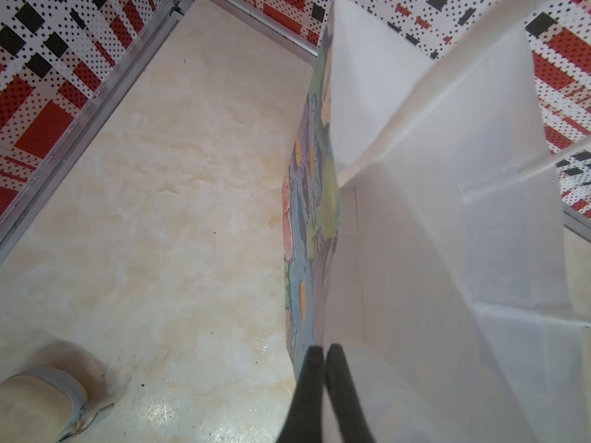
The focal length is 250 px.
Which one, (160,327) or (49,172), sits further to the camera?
(49,172)

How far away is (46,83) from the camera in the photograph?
0.340m

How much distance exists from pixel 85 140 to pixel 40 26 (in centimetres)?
11.4

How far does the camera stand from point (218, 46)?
1.250 ft

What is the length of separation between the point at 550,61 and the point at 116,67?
1.932 ft

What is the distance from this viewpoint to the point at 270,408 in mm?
327

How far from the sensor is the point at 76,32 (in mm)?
339

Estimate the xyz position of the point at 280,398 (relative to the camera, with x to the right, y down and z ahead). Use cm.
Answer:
(-1.8, 21.4, 32.9)

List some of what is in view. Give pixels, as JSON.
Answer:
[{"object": "bag", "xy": [406, 237]}]

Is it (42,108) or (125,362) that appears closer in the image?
(125,362)

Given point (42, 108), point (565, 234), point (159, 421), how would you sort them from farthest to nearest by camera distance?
point (565, 234) > point (42, 108) > point (159, 421)

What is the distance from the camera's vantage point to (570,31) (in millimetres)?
231

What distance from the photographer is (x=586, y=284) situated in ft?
1.308

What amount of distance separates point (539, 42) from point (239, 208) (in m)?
0.411

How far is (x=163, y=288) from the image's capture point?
333mm

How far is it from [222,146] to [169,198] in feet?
0.312

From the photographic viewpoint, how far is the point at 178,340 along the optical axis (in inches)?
12.89

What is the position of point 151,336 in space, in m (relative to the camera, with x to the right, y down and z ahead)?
(-0.171, 0.130, 0.325)
